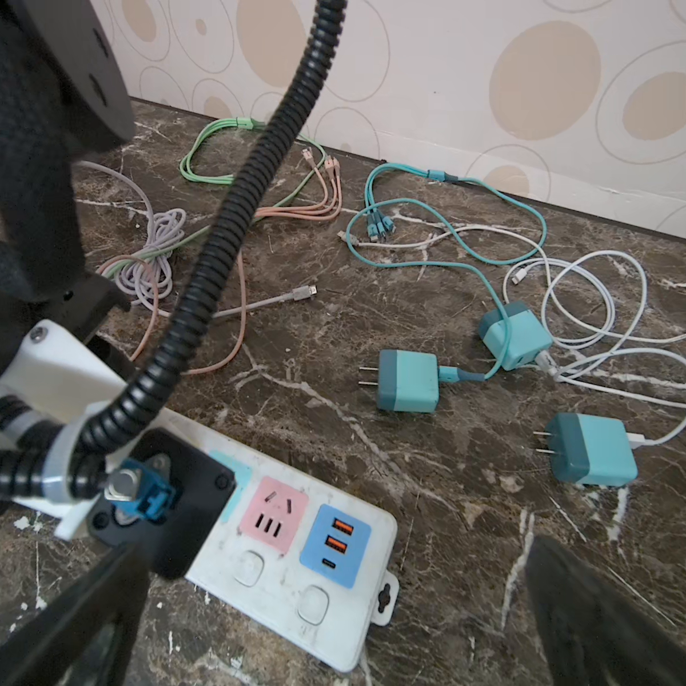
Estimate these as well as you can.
Question: Would it be a mistake to describe the plug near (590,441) as being to the left of the long white power strip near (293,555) in this photo?
Answer: yes

Question: To slide the plug to the nearest side edge of the photo, which way should it move, right or left?
Answer: right

